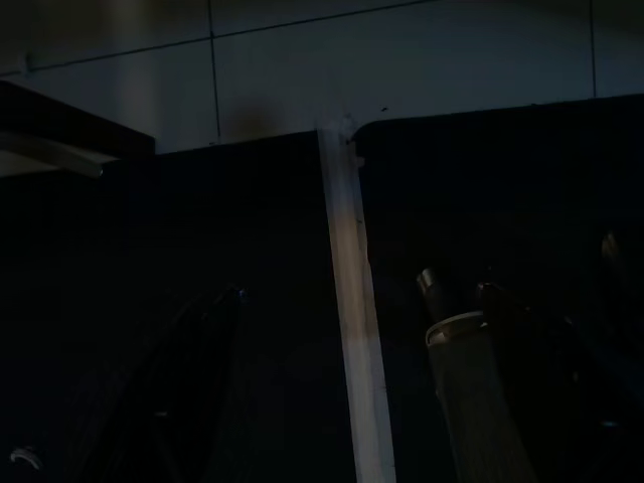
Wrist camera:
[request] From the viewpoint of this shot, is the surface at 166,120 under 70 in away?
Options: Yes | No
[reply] Yes
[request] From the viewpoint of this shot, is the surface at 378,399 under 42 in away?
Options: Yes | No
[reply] Yes
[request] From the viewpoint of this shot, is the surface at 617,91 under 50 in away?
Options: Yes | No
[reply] Yes
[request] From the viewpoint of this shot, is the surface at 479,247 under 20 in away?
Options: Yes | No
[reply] No
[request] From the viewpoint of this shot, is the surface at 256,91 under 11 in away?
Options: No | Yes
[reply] No
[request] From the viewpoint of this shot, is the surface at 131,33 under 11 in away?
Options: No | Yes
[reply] No
